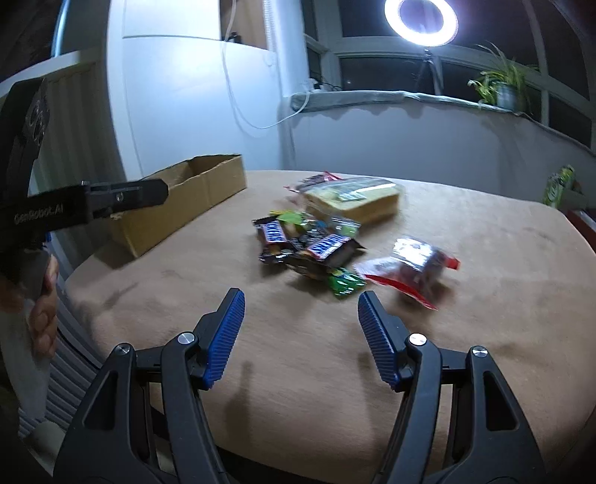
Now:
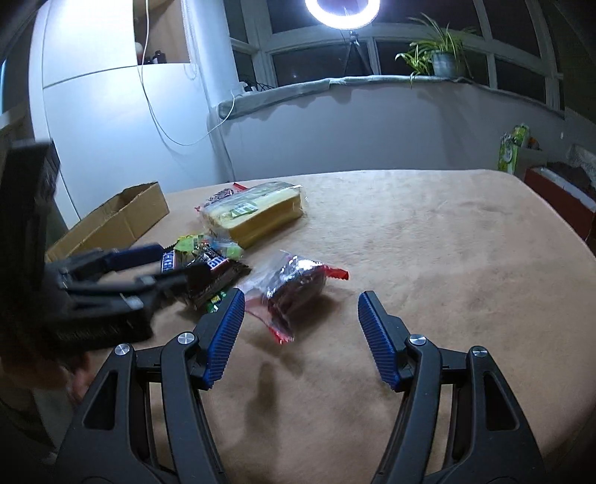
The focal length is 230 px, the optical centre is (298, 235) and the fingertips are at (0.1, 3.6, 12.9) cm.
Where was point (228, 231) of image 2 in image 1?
[341, 212]
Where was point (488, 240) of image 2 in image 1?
[545, 261]
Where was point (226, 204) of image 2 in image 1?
[331, 188]
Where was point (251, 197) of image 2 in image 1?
[357, 187]
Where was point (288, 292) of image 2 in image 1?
[424, 270]
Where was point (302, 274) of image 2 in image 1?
[433, 257]
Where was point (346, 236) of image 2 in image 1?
[441, 237]
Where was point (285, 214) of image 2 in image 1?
[385, 208]
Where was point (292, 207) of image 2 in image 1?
[393, 203]
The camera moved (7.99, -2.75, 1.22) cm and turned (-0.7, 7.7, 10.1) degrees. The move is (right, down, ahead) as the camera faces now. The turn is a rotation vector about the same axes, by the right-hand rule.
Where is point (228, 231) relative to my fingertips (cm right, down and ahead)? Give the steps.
In image 1: (341, 212)
Lens distortion: small
Corrected for the turn = (341, 212) rotated by (0.7, -7.7, -10.1) degrees = (305, 205)
Parallax in x = 305 - 228 = 77 px
Pixels from centre = 305 - 298 = 7 px
Depth = (focal length * move right - pixels from centre * move ahead) / parallax = (230 * 7.99 - 7 * 1.22) / 77 = (1837.7 - 8.54) / 77 = 1829.16 / 77 = 23.8 cm
Right of the camera ≈ -7.5 cm
Down from the camera ≈ -0.4 cm
From the fingertips = (right, down, depth) - fingertips = (-7.5, -0.4, 23.8) - (0.1, 3.6, 12.9) = (-7.6, -4.0, 10.9) cm
Is that point where the fingertips would close? no
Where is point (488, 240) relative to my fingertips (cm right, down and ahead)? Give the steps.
In image 1: (545, 261)
Lens distortion: too large to triangulate
Depth ≈ 17.5 cm
Right of the camera ≈ 19.3 cm
Down from the camera ≈ 0.6 cm
From the fingertips = (right, down, depth) - fingertips = (19.3, 0.6, 17.5) - (0.1, 3.6, 12.9) = (19.2, -3.0, 4.6) cm
Is that point where the fingertips would close? no
